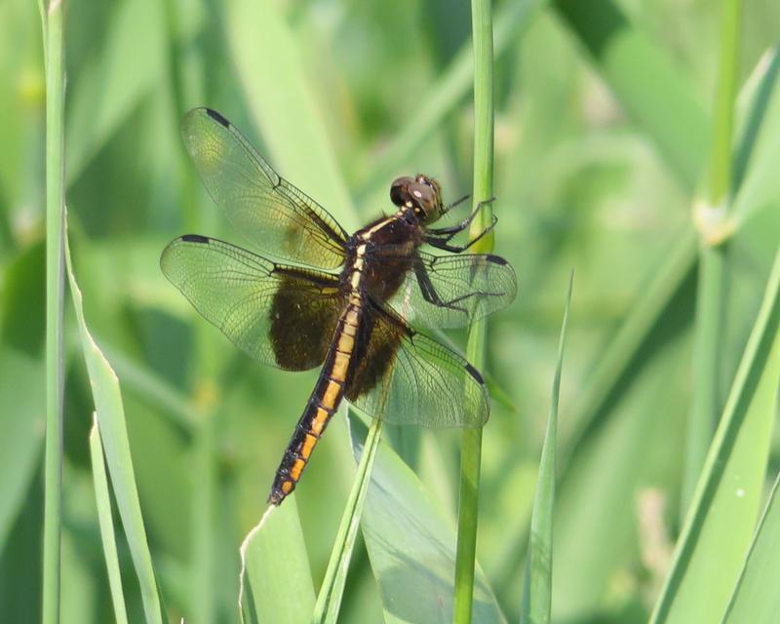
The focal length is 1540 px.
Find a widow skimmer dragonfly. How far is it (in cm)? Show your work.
Position in the image: (335, 292)
Opposite edges: (183, 137), (487, 401)
Size in pixels = sqrt((487 - 183)**2 + (401 - 137)**2) = 403 px
Real size ~ 4.8 cm
Distance from the camera = focal length * real size / size in pixels = 1540 * 4.8 / 403 = 18.3 cm
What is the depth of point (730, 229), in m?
0.172
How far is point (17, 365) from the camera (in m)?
0.187
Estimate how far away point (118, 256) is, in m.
0.255
